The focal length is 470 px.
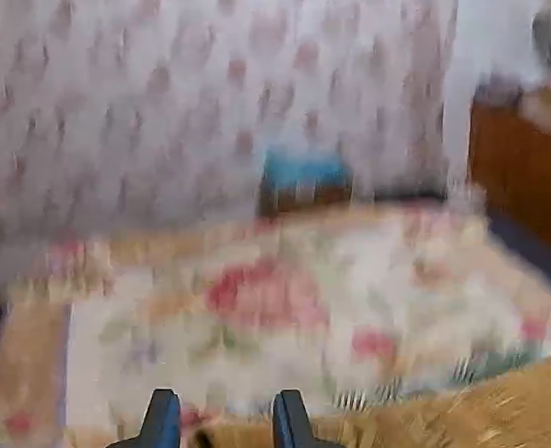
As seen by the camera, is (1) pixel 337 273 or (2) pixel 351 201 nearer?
(1) pixel 337 273

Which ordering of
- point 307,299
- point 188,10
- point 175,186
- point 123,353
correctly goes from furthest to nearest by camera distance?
point 175,186 → point 188,10 → point 307,299 → point 123,353

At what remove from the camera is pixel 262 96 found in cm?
186.5

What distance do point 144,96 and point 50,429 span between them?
1415 millimetres

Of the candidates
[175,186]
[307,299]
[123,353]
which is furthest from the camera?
[175,186]

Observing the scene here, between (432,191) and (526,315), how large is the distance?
1.281 meters

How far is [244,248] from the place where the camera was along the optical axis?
4.091ft

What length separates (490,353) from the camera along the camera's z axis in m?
0.830

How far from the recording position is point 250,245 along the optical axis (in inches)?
49.49

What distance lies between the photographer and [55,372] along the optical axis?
72.8cm

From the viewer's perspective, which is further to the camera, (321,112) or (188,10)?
(321,112)

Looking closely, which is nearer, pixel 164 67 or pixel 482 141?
pixel 164 67

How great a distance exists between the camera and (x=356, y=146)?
2.004m

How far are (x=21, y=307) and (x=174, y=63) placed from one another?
45.14 inches

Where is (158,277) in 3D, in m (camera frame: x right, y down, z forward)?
(-0.279, 0.126, 1.107)

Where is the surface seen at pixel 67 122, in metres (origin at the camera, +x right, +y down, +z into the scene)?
(-0.793, -0.415, 1.698)

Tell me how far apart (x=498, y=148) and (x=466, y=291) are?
1173mm

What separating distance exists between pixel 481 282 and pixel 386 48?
46.84 inches

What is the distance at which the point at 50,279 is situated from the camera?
1056 mm

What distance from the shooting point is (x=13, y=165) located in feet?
5.548

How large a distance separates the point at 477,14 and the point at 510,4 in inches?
8.66

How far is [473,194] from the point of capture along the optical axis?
2.143 metres

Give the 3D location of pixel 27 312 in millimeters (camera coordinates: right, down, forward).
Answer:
(-539, 181, 919)
